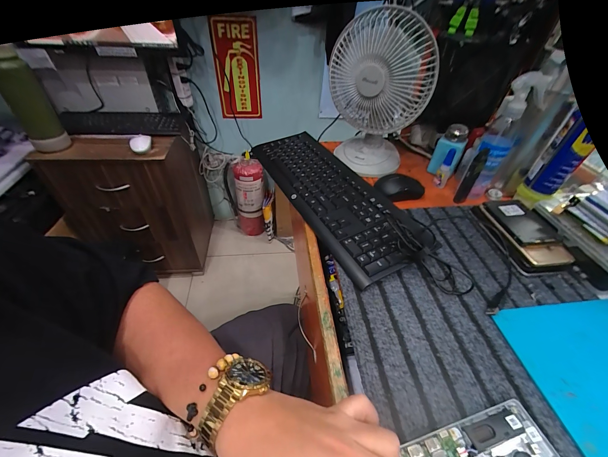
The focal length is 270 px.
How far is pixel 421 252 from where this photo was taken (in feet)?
1.231

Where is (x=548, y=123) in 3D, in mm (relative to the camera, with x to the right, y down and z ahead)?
(408, -175, 452)

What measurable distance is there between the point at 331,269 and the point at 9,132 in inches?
52.35

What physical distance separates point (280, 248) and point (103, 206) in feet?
2.645

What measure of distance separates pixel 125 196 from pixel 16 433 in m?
1.041

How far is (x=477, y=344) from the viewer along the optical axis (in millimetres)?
326

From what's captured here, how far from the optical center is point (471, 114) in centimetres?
58.4

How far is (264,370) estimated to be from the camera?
26.7 cm

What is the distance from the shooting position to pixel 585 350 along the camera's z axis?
12.41 inches

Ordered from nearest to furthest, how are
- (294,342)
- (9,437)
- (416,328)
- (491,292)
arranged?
(9,437)
(416,328)
(491,292)
(294,342)

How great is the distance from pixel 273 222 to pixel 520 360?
4.240 ft

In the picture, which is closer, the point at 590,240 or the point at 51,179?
the point at 590,240

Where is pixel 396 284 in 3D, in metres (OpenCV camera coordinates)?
(0.132, 0.080, 0.385)

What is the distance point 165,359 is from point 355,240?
288 millimetres

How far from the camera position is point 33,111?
0.845m

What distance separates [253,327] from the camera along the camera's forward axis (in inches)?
21.80

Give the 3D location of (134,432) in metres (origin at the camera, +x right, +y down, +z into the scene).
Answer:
(-0.140, 0.168, 0.223)

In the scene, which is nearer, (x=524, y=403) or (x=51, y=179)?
(x=524, y=403)

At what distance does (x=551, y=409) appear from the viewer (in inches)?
10.98

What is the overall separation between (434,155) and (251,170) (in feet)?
3.096

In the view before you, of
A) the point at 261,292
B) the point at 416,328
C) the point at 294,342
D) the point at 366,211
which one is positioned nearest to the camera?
the point at 416,328

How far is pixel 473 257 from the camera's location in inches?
16.59

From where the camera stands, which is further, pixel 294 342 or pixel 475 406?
pixel 294 342
